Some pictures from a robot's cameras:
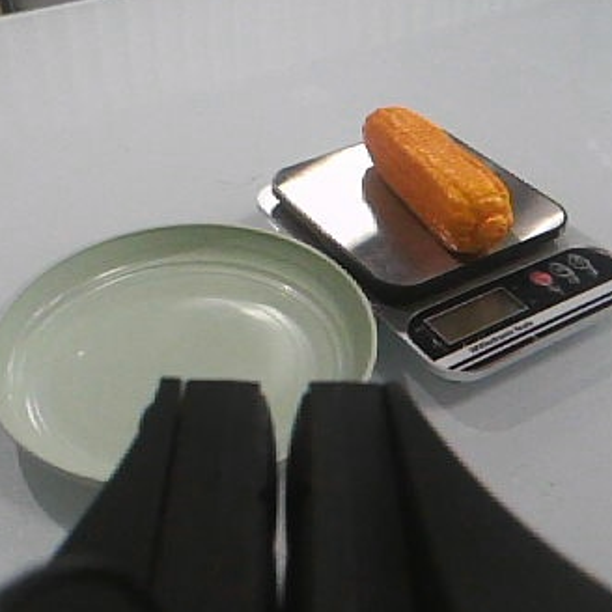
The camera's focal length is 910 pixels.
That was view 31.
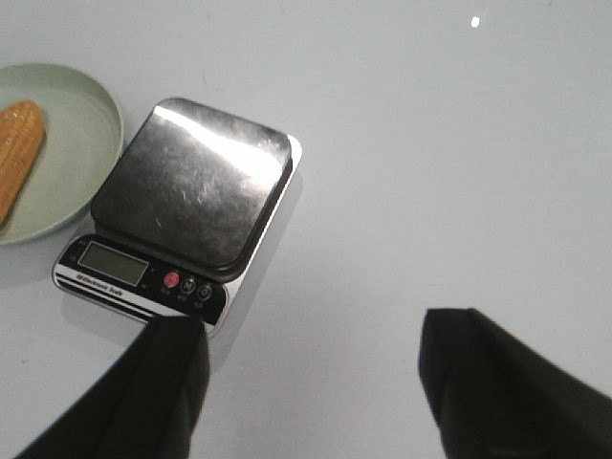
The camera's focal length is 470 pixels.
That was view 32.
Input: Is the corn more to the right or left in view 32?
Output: left
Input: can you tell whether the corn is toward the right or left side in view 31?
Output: right
